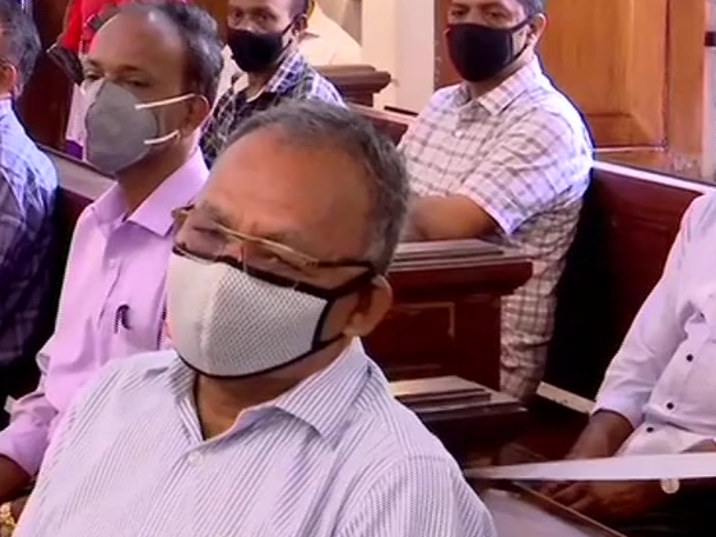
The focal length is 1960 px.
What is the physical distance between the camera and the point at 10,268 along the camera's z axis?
10.6ft

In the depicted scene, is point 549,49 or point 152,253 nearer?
point 152,253

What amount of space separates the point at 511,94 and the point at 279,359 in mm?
1852

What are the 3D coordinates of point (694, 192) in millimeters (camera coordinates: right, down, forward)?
(548, -124, 3206)

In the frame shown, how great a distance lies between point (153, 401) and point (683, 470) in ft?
1.62

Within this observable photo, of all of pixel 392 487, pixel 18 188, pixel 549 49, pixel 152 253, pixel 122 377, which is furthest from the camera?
pixel 549 49

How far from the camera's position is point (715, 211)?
293 cm

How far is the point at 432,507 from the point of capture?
158cm

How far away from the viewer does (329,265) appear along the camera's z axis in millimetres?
1706

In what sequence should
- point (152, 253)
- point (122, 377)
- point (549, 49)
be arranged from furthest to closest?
point (549, 49), point (152, 253), point (122, 377)

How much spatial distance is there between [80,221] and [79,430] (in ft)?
2.78

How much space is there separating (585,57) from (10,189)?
2.29m

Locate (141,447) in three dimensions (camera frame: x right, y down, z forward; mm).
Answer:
(-194, 160, 1752)

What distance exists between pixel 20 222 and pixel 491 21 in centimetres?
94

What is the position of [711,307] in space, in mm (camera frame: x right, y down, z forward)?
(507, 55, 2832)

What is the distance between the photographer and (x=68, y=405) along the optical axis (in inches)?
102

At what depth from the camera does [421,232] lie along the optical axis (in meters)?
3.28

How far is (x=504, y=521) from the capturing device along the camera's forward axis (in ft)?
5.75

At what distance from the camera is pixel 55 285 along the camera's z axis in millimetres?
3320

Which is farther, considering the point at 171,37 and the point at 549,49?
the point at 549,49

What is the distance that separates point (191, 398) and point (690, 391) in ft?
4.01

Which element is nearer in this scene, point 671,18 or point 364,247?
point 364,247

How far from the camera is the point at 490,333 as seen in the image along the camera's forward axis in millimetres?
2640
